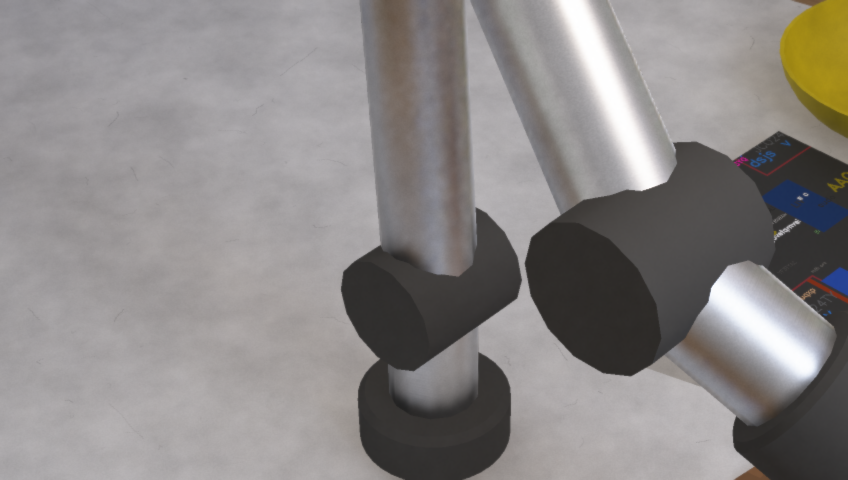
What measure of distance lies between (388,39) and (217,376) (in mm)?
293

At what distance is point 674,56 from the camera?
1242 millimetres

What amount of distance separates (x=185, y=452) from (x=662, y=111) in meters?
0.448

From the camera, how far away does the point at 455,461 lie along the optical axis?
88.7 cm

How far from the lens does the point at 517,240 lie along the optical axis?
1069mm

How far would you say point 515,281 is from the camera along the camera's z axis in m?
0.864

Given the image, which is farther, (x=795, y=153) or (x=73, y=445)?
(x=795, y=153)

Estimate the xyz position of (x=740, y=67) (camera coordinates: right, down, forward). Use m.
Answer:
(0.232, -0.126, 1.228)

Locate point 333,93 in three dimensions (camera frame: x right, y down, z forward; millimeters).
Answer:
(-65, -106, 1213)

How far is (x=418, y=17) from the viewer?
74.8 cm

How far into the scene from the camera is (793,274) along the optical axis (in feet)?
3.316

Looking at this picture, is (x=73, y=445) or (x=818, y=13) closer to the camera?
(x=73, y=445)

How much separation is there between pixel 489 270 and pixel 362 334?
0.250 feet

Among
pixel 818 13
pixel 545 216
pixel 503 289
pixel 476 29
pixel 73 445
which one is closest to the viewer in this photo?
pixel 503 289

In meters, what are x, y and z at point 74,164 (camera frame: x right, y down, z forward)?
(-0.239, -0.052, 1.148)

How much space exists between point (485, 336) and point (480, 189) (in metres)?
0.149

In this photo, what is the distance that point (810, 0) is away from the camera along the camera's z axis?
291.2 cm

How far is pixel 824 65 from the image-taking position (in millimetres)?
1198

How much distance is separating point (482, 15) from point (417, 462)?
1.056 ft

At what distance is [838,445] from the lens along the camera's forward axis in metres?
0.598

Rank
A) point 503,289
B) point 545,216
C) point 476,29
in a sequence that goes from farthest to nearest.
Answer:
point 476,29 > point 545,216 > point 503,289

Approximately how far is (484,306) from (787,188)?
0.314m

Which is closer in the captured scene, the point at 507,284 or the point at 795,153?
the point at 507,284
